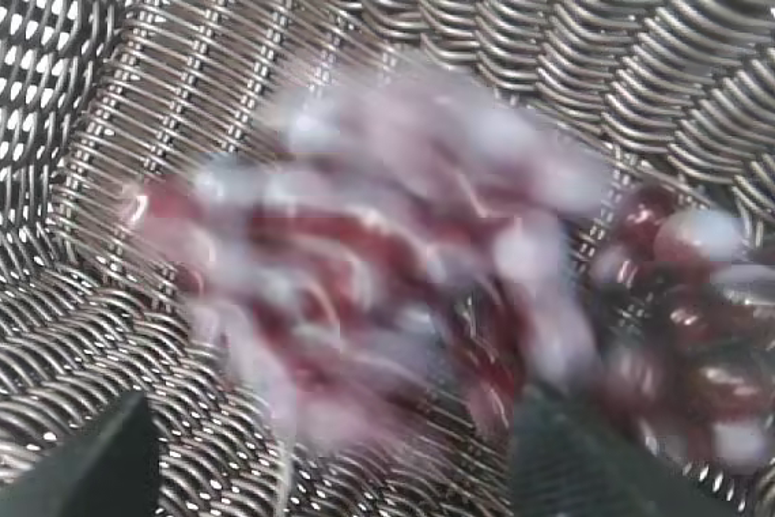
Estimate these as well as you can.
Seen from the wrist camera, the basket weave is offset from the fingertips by 5.2 in left.
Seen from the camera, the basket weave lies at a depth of 10.9 in.
